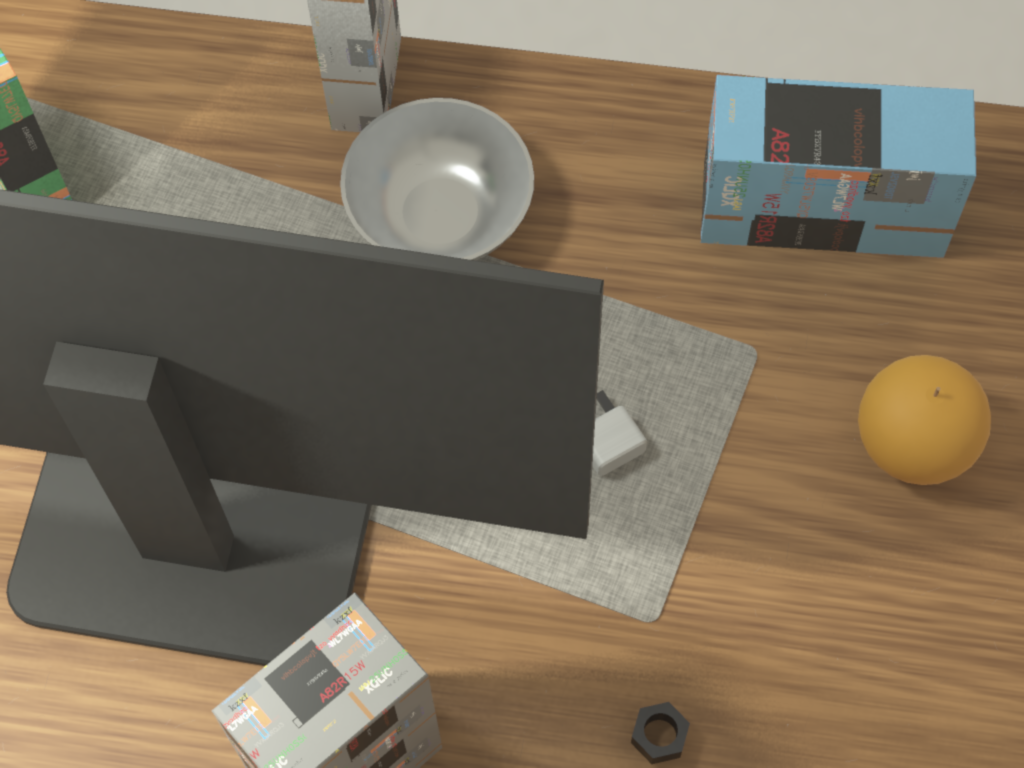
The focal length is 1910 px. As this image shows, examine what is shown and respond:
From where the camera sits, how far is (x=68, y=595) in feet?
4.025

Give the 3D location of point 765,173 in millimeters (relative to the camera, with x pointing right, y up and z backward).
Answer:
(165, 137, -1248)

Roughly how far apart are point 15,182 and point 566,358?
20.76 inches

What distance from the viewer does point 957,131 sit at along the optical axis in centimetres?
124.4

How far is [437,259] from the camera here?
0.856 metres

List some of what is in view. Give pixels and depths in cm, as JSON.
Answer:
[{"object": "box", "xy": [837, 165], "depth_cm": 123.5}, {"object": "bowl", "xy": [437, 179], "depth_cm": 135.8}]

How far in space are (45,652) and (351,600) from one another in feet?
0.886

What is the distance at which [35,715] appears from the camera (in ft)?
3.957

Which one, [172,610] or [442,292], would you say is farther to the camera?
[172,610]

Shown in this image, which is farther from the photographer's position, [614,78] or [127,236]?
[614,78]

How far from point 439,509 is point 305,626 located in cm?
14.5

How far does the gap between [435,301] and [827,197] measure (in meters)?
0.466

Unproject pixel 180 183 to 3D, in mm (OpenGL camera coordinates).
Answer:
(-236, 143, -1364)

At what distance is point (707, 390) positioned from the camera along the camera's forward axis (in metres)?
1.291

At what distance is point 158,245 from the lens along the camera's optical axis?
0.881 metres

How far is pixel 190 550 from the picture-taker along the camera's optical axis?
47.38 inches

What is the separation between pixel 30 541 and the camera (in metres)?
1.242

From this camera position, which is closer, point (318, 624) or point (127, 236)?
point (127, 236)
